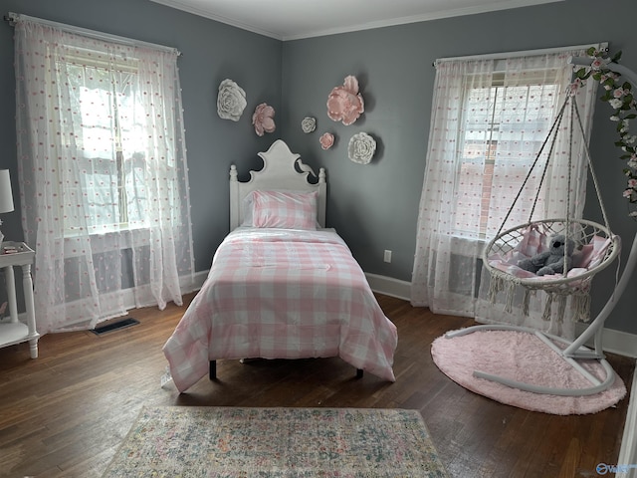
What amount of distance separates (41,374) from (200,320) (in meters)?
1.10

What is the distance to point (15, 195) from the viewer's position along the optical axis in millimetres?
2969

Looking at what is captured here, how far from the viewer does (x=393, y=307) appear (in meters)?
4.02

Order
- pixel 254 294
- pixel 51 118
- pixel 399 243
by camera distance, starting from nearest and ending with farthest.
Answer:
pixel 254 294 < pixel 51 118 < pixel 399 243

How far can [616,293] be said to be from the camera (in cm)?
270

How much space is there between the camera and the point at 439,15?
367 centimetres

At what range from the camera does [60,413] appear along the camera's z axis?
228cm

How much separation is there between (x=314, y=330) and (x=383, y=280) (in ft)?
6.36

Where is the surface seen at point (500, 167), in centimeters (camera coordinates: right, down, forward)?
(146, -57, 350)

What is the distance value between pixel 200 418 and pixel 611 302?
254 centimetres

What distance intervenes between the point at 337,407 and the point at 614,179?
249 cm

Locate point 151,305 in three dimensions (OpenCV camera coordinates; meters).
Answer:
(-1.46, 0.58, 3.81)

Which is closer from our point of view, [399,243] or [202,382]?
[202,382]

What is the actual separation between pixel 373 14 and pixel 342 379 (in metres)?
3.06

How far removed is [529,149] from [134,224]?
3237mm

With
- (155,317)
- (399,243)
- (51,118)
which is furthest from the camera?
(399,243)

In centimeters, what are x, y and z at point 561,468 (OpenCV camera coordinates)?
(113, 106, 201)

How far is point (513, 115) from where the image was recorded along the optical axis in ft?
11.1

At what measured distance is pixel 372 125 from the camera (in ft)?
13.8

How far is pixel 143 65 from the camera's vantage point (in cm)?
346

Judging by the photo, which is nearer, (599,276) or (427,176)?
(599,276)

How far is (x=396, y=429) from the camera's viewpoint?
2227 millimetres

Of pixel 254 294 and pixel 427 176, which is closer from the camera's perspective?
pixel 254 294
